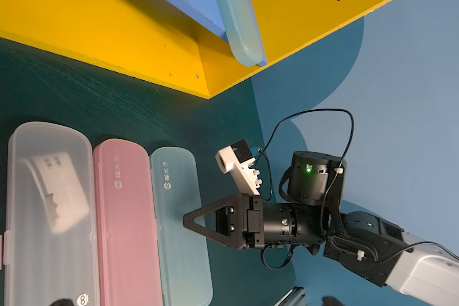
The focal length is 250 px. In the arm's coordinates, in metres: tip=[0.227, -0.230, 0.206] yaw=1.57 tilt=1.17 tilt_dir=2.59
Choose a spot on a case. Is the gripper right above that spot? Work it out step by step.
Case: pixel (130, 281)
Where the gripper would land: (23, 292)
Offset right in the image ≈ 0.106 m
Offset up in the image ≈ 0.008 m
Image right, in the arm's axes = (cos(yaw), sin(yaw)) = (cos(1.57), sin(1.57)) = (0.001, 1.000)
Image up, in the arm's axes = (-sin(yaw), cos(yaw)) = (-1.000, 0.001)
Move = offset right × image right + offset up × image up = 0.106 × (0.001, 1.000) + 0.008 × (-1.000, 0.001) = (-0.008, 0.106) m
Target = tip + move = (0.227, -0.230) + (-0.008, 0.106) = (0.219, -0.124) m
Distance to move = √((-0.008)² + 0.106²) = 0.106 m
Lined up (within 0.02 m)? 0.106 ≥ 0.02, so no
